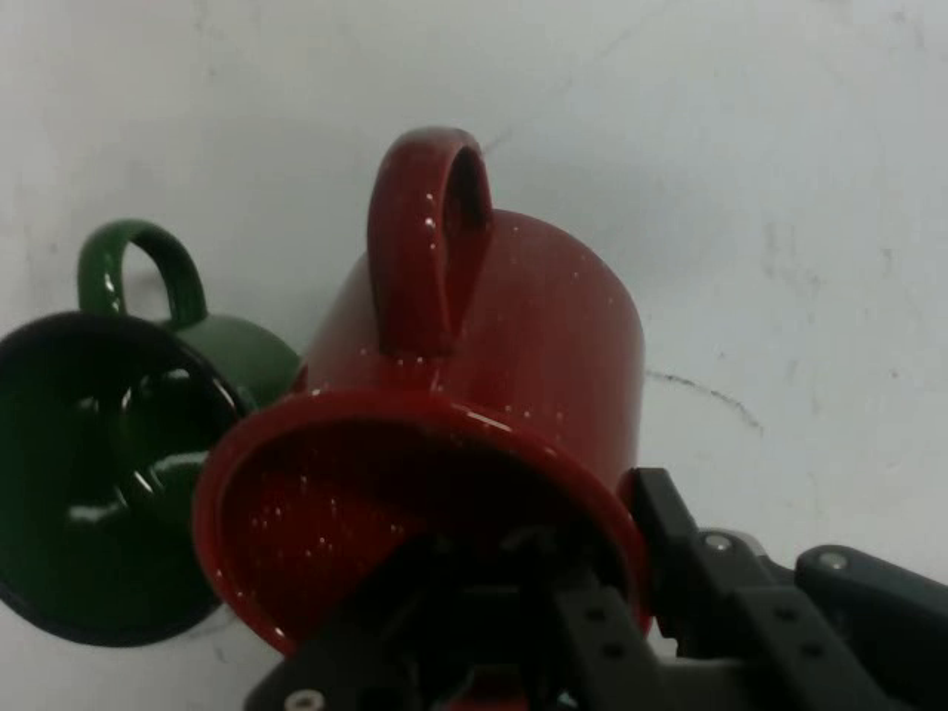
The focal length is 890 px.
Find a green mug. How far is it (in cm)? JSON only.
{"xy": [116, 406], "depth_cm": 30.6}
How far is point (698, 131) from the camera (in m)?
0.29
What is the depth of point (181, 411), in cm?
31.7
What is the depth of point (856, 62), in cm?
27.8
